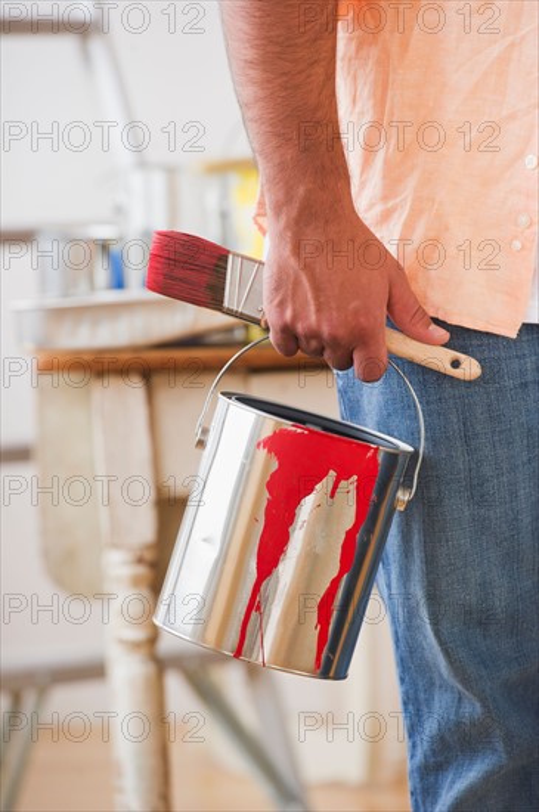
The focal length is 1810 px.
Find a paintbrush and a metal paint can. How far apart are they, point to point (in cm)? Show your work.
Paintbrush: at (244, 294), depth ≈ 132.7 cm
Metal paint can: at (285, 536), depth ≈ 133.4 cm
Gap across the image ≈ 18.1 cm
Depth gap = 133.4 − 132.7 = 0.7 cm
Distance = √(gap across the image² + depth gap²) = √(18.1² + 0.7²) = 18.1 cm
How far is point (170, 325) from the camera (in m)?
1.861
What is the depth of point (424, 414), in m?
1.336
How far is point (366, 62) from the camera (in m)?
1.342
